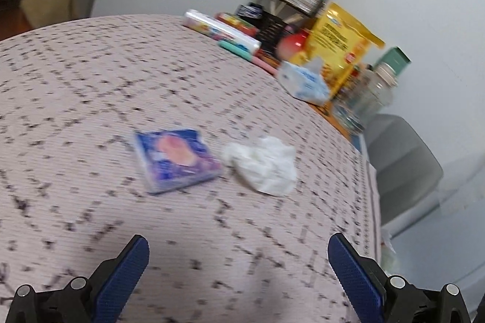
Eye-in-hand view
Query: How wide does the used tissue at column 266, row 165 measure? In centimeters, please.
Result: Around 8.0 cm
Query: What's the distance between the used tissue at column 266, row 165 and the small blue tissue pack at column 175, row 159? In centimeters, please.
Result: Around 8.7 cm
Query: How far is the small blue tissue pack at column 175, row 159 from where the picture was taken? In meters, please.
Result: Around 0.176 m
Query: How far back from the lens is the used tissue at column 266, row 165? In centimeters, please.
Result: Around 21.5 cm
